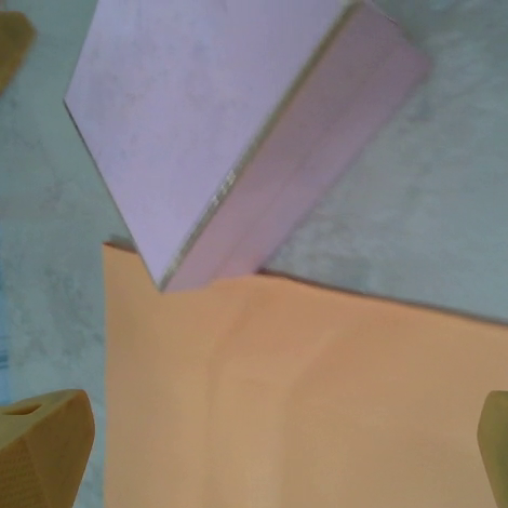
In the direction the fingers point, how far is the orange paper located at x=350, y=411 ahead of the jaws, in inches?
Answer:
3.6 inches
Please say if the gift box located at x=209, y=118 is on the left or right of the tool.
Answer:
left
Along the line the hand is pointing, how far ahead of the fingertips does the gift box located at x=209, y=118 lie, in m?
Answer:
0.113 metres
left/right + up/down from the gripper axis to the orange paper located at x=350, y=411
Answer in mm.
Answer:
33 millimetres right and 98 millimetres down
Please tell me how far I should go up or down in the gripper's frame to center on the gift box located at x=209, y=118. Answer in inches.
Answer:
1.8 inches up
